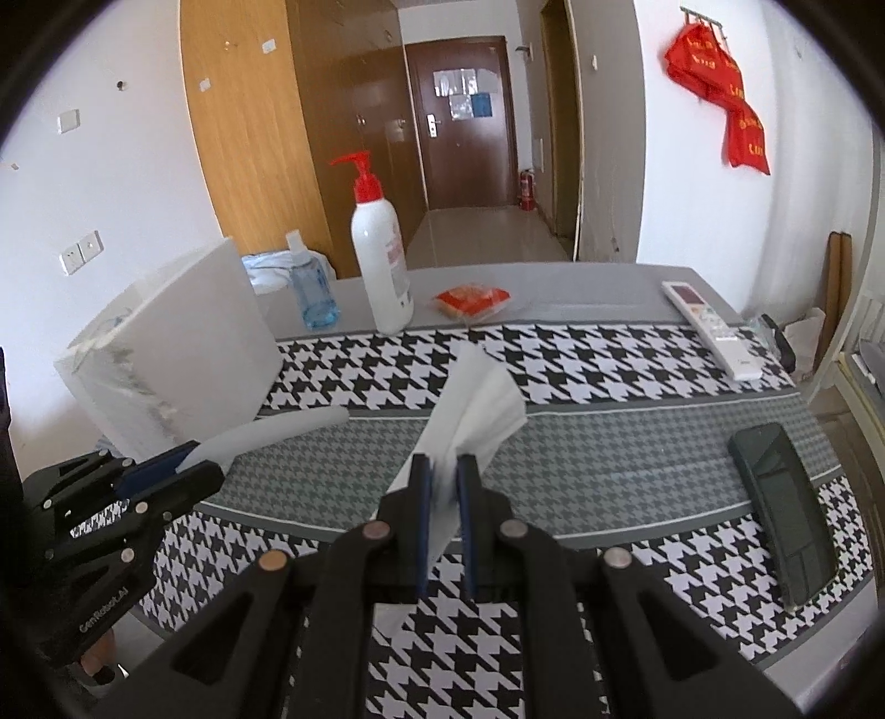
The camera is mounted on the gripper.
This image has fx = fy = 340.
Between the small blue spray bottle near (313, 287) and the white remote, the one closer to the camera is the white remote.
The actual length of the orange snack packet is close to 0.083 m.
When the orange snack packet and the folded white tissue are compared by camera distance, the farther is the orange snack packet.
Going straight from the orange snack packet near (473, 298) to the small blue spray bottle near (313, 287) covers 0.191 m.
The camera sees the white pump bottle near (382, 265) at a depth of 0.322 m.
